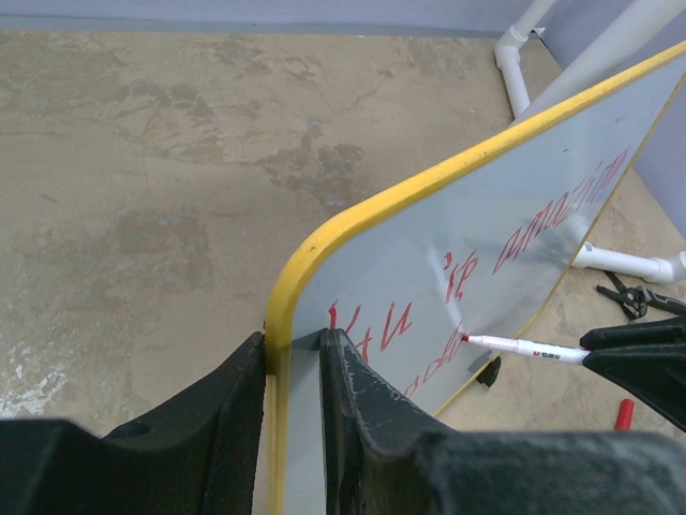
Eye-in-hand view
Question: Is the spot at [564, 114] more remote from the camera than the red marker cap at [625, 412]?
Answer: no

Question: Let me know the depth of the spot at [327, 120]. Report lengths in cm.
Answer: 52.7 centimetres

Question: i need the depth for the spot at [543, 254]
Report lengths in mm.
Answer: 320 millimetres

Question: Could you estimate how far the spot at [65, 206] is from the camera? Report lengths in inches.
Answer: 14.3 inches

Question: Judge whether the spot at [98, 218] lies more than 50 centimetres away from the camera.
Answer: no

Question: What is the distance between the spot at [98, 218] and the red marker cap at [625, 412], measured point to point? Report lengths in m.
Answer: 0.559 metres

